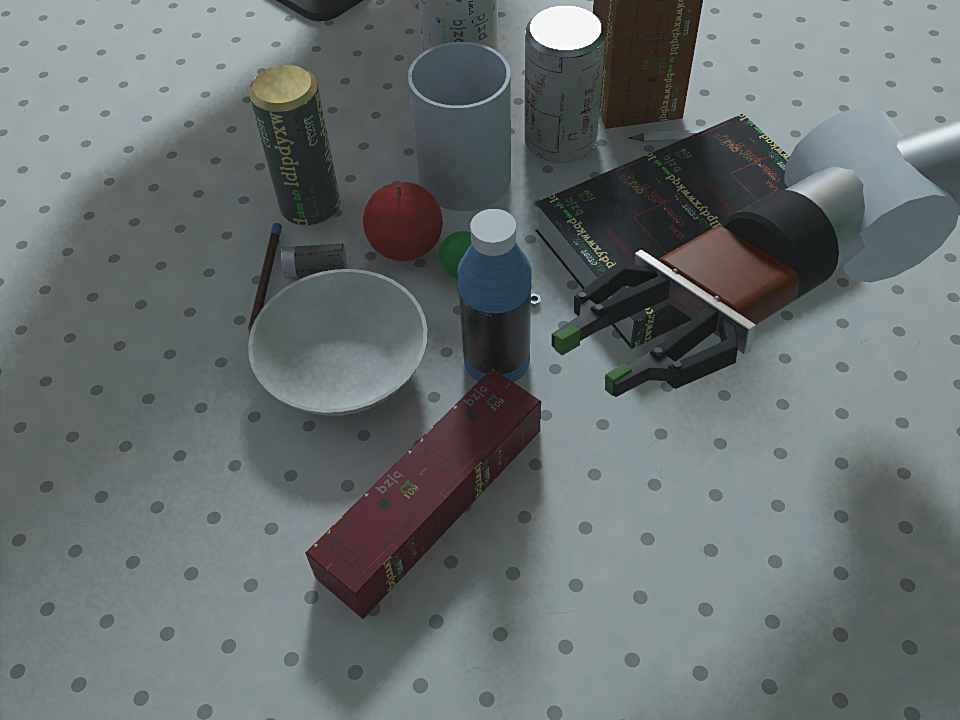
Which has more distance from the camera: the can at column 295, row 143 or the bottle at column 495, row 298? The can.
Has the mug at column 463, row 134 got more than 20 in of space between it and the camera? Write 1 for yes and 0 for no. 1
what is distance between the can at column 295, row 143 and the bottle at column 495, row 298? 9.0 in.
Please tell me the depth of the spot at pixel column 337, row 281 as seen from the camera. 31.3 in.
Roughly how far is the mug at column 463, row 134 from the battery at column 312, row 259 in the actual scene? 6.2 in.
